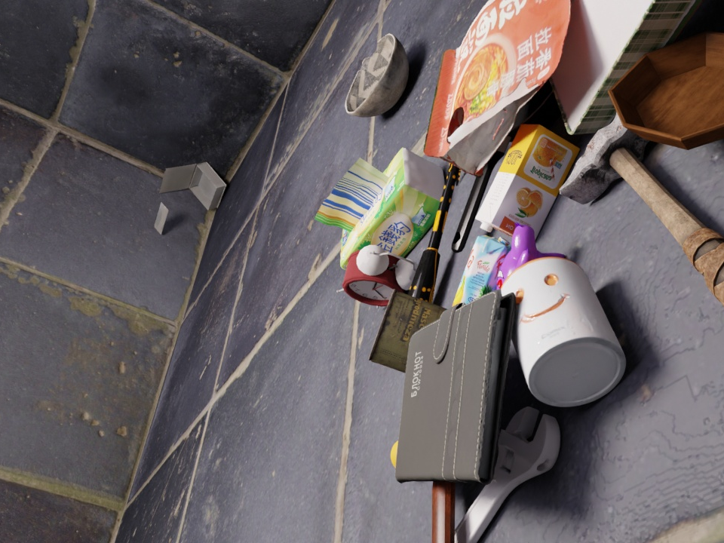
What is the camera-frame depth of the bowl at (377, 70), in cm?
140.4
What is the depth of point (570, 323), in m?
0.550
